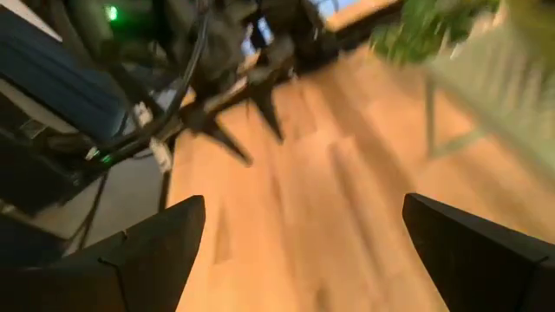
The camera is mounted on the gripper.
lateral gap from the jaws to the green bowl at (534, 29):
Right: 5.6 inches.
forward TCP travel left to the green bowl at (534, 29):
3.6 inches.
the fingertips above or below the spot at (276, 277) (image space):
Above.
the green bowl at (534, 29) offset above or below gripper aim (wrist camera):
Up: 2.7 inches.
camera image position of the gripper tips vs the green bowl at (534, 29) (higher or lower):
Lower.
